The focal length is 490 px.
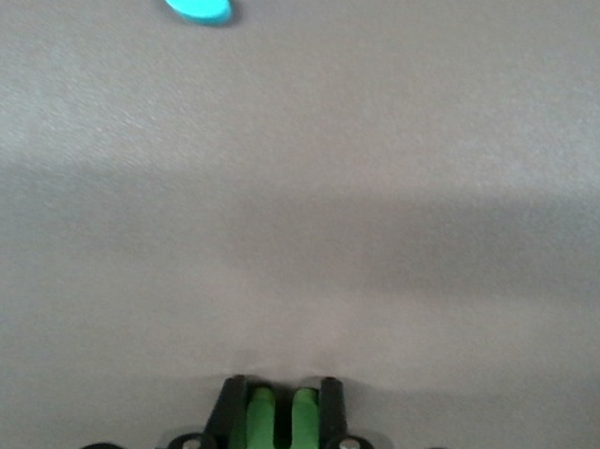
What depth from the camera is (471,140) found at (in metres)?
0.148

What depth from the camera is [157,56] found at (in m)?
0.150

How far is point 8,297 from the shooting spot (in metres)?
0.160

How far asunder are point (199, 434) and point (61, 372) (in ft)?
0.221

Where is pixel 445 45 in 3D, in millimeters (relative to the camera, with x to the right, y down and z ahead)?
(43, -53, 146)

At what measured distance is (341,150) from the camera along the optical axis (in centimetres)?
15.0

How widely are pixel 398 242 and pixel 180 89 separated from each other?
0.081m

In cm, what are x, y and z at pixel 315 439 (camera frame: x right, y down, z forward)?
(0.5, 6.5, 14.7)

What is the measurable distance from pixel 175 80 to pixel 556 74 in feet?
0.375

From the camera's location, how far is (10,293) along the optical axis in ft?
0.524

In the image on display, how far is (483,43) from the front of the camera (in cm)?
14.5

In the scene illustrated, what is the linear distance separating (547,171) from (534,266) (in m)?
0.030

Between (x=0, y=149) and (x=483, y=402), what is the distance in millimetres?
173

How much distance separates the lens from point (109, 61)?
0.496 ft

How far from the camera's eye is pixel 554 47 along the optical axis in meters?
0.145

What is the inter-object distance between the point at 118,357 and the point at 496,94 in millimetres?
144

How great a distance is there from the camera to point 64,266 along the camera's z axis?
15.8 centimetres

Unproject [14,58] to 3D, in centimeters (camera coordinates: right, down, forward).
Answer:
(-8.7, -5.0, 15.2)
